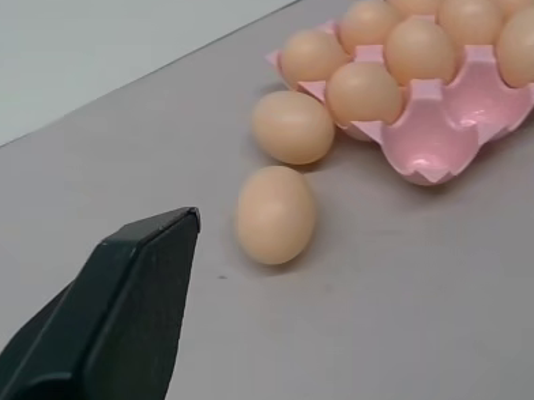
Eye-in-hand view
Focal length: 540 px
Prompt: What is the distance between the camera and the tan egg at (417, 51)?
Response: 29.7 centimetres

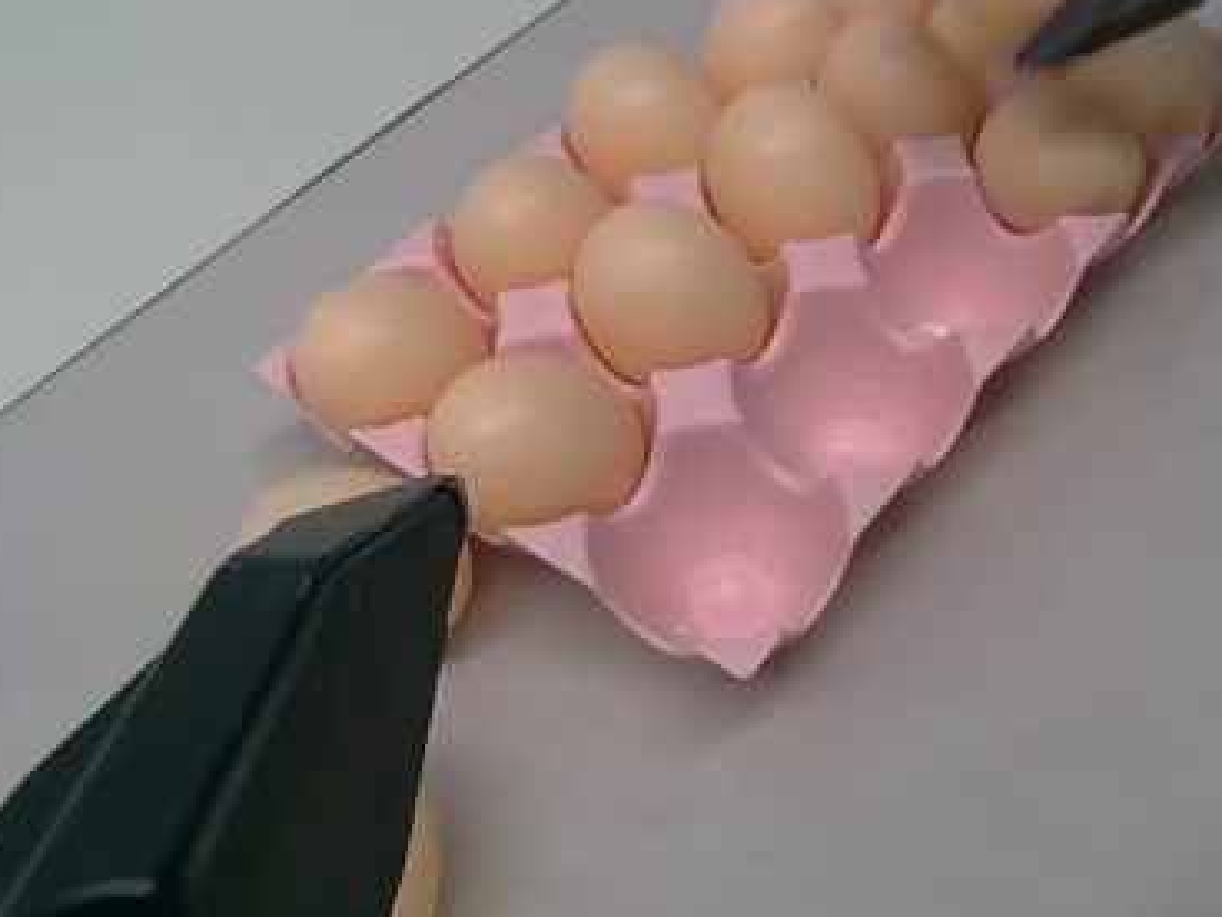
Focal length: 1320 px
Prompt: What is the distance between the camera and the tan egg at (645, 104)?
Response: 31.3 centimetres

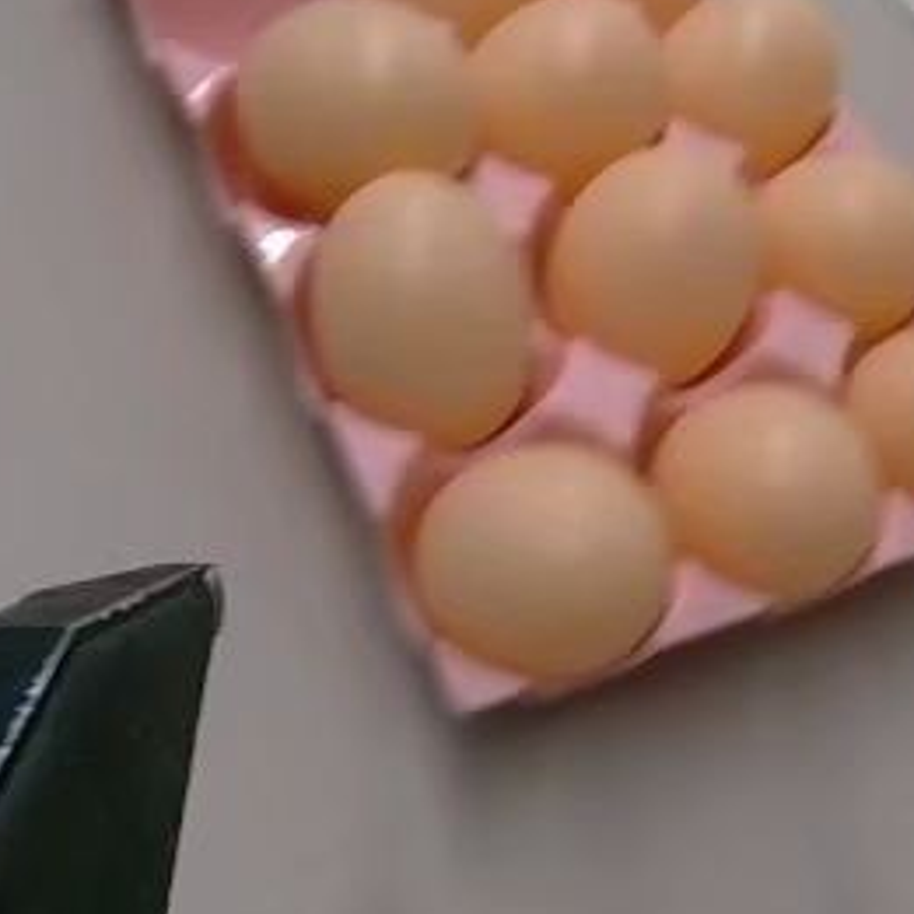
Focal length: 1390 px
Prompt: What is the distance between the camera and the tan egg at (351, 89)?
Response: 25.2 centimetres

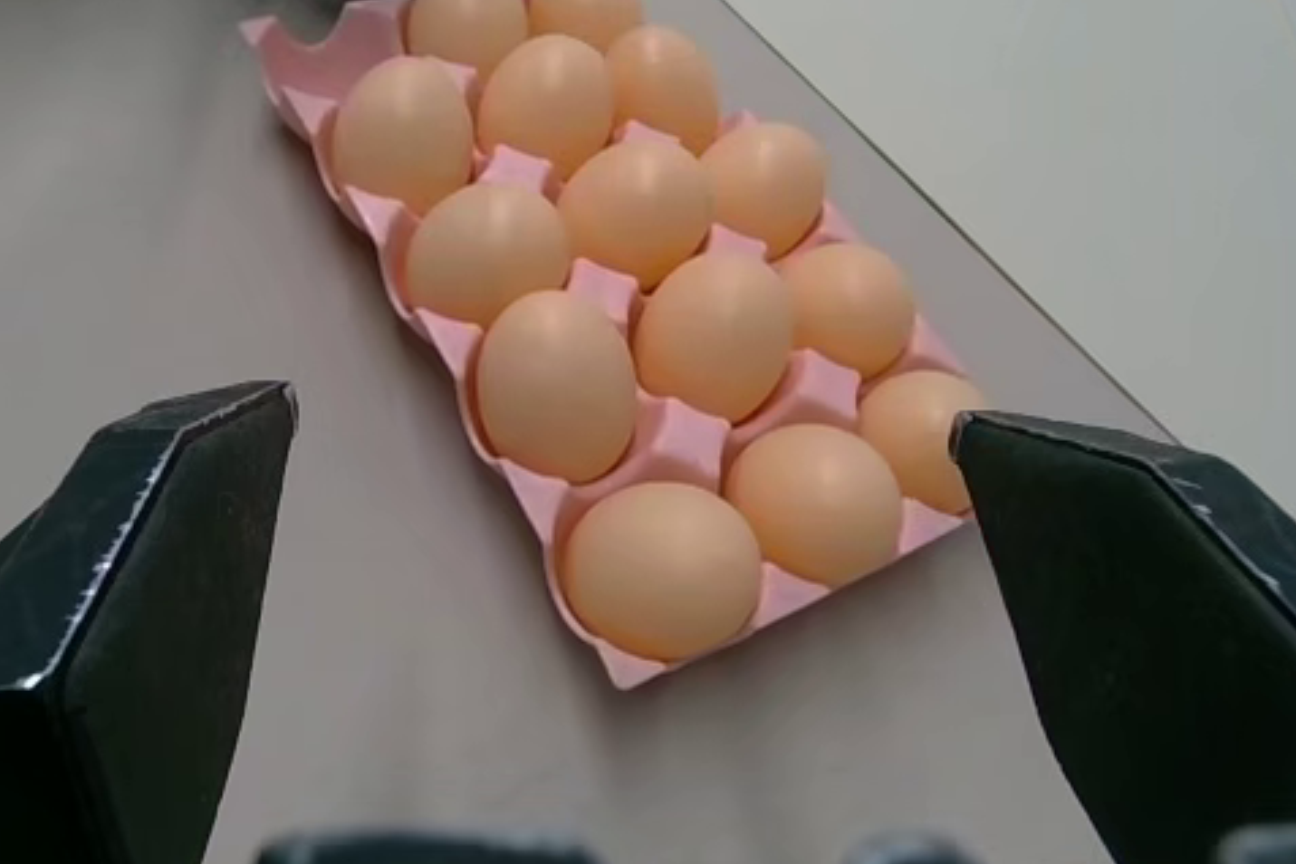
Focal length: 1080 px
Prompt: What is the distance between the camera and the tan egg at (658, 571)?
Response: 22.8 centimetres

